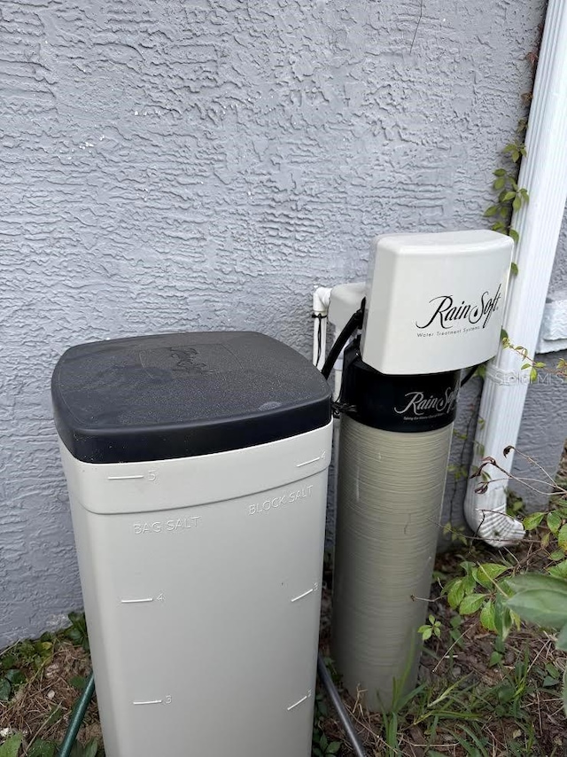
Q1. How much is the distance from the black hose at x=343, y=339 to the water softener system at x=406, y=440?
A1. Around 22 cm.

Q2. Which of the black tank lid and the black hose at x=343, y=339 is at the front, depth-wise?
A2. The black tank lid.

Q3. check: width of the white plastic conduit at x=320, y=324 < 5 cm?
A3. Yes.

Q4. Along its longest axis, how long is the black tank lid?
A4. Around 43 cm.

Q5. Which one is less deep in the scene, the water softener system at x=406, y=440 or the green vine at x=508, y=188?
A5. The water softener system.

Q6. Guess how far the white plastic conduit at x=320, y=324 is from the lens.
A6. Around 176 cm.

